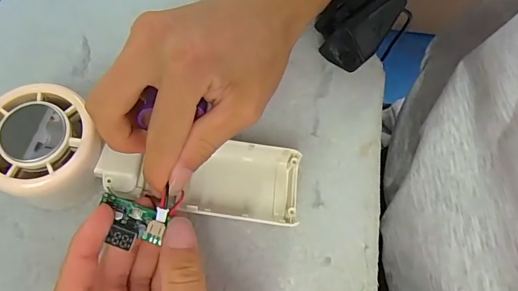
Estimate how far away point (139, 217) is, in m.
0.180
